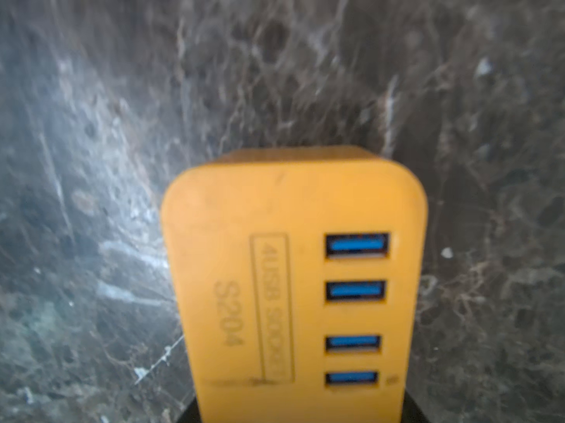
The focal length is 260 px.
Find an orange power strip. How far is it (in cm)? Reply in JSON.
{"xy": [294, 281], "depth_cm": 5.1}
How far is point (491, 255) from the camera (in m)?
0.093
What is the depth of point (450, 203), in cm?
8.8
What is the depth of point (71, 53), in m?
0.075
